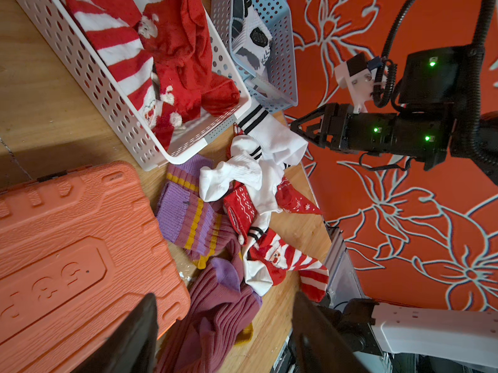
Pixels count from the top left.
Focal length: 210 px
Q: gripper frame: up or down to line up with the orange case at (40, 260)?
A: Down.
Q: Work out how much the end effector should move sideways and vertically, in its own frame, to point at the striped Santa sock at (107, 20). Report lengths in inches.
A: Left 4.9 in, up 5.2 in.
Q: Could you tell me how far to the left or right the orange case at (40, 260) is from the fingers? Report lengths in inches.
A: Left 5.9 in.
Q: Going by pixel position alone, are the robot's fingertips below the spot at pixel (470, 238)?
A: Yes.
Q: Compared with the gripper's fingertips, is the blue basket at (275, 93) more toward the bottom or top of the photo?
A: Top.
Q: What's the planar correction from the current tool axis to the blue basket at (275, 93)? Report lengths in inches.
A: Right 4.2 in, up 1.7 in.
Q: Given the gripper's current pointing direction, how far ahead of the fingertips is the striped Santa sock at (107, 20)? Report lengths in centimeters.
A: 21.5 cm.
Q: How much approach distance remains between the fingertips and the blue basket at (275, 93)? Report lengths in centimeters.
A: 40.5 cm.
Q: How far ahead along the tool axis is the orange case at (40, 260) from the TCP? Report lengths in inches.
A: 2.6 in.
